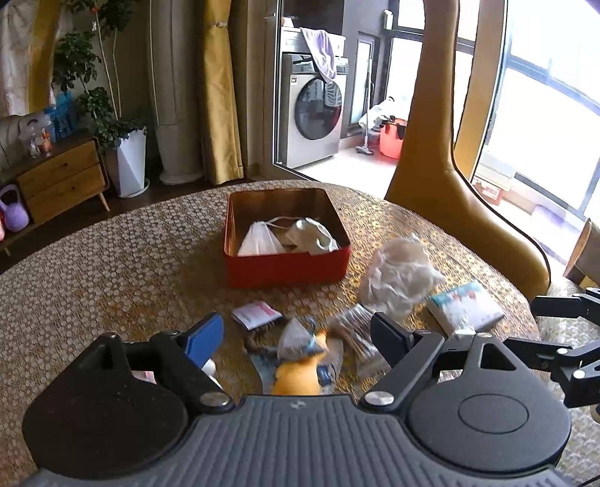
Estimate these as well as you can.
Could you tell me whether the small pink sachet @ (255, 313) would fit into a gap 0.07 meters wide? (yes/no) yes
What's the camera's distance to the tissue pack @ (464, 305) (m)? 0.355 meters
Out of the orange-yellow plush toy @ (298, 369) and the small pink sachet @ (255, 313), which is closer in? the orange-yellow plush toy
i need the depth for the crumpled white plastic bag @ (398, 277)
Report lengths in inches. 15.7 inches
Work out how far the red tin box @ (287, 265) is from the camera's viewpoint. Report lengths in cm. 38.0 centimeters
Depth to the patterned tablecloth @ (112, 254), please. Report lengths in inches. 17.3 inches
